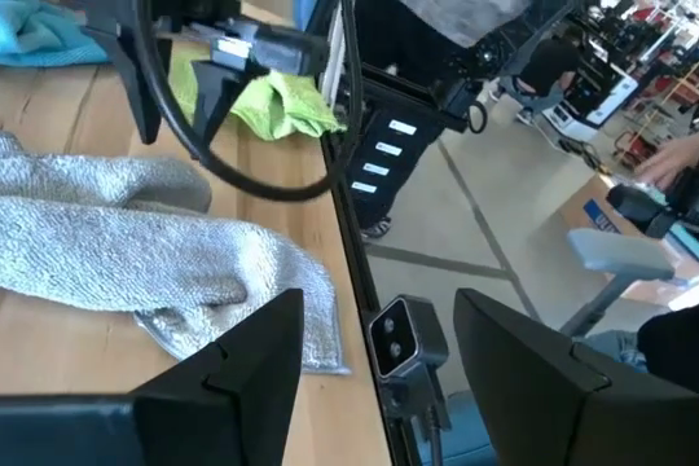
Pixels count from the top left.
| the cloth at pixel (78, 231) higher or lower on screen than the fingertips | higher |
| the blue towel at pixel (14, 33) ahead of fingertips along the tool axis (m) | 0.26 |
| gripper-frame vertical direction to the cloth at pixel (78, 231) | down |
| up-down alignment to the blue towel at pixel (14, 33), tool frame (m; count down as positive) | -0.09 |
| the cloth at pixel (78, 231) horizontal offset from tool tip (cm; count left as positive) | 16 |
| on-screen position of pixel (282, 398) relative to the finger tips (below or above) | below |
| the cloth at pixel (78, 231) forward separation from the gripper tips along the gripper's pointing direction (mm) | 122 |
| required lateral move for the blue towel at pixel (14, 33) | left |
